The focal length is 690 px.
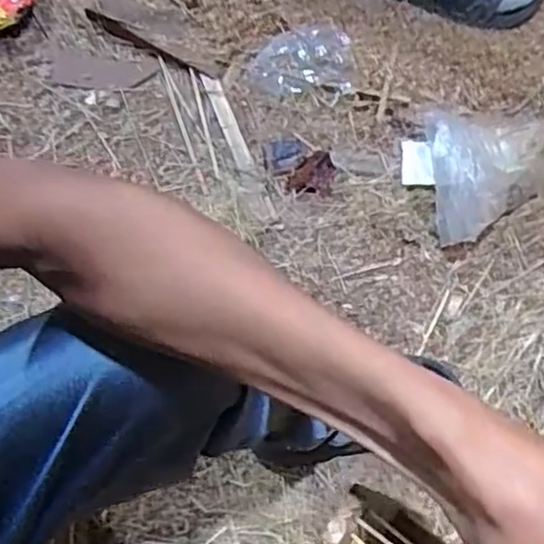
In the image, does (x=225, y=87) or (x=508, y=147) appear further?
(x=225, y=87)

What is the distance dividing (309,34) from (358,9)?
0.120 meters

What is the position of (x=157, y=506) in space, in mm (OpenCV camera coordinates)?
(-127, 261, 777)

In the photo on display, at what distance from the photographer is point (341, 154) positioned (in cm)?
98.0

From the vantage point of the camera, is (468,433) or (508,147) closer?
(468,433)

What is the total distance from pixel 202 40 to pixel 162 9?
7.2 centimetres

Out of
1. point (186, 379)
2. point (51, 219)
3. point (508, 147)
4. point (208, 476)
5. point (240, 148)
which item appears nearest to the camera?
point (51, 219)

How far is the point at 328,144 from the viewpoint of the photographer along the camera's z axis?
0.991 metres

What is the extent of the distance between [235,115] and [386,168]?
9.04 inches

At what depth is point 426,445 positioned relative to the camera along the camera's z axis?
0.847ft

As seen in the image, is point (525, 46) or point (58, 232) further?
point (525, 46)

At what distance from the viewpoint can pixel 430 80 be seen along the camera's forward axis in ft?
3.228

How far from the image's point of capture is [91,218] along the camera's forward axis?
0.320m

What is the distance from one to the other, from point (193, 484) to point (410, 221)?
1.423ft

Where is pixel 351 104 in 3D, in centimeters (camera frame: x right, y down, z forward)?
(11.4, -24.1, 98.3)

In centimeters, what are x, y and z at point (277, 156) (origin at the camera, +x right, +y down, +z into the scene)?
(0.8, -16.1, 96.0)

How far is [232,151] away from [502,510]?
31.04 inches

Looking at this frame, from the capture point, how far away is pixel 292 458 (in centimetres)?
81.0

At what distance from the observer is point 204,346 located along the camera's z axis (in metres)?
0.310

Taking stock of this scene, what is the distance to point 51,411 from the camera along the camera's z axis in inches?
14.82

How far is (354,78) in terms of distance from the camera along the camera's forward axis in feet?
3.215

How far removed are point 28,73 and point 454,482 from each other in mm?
917

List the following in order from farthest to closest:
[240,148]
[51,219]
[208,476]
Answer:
[240,148] → [208,476] → [51,219]
